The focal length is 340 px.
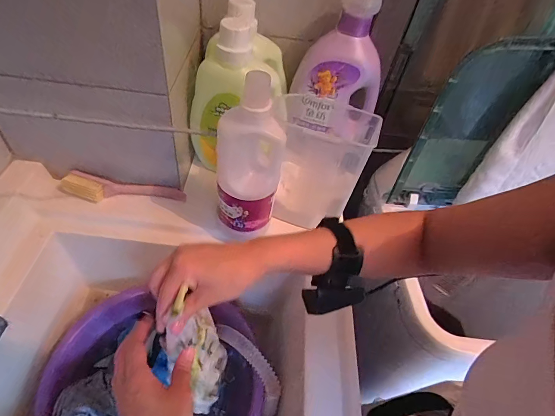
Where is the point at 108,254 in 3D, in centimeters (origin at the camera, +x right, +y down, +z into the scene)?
(-31.7, 8.7, 60.5)

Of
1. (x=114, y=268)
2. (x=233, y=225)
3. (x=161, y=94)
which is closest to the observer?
(x=161, y=94)

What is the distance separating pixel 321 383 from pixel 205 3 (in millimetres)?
682

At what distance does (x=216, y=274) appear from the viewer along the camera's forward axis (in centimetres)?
32.4

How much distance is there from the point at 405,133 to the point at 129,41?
2.437ft

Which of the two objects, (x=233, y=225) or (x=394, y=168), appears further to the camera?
(x=394, y=168)

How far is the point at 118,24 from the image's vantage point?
0.437 metres

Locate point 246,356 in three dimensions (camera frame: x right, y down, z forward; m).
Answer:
(-0.052, 0.248, 0.548)

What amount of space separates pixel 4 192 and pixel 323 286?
54.1 centimetres

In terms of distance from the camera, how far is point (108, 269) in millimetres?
636

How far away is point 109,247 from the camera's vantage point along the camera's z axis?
1.939ft

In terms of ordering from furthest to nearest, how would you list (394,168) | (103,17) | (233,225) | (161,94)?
(394,168) > (233,225) > (161,94) > (103,17)

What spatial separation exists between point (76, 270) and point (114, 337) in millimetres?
156

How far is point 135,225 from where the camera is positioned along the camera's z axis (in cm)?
59.4

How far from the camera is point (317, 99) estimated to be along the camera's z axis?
2.160 feet

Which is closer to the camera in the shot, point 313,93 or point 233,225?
point 233,225

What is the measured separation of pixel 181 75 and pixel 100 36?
164mm

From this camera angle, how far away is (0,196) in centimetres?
53.0

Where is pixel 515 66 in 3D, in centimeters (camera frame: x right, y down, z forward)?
(35.7, -21.3, 54.8)

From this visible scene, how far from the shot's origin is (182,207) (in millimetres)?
621

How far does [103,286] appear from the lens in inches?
26.17

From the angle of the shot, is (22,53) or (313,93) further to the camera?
(313,93)

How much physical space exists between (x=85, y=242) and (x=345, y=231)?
1.531 feet
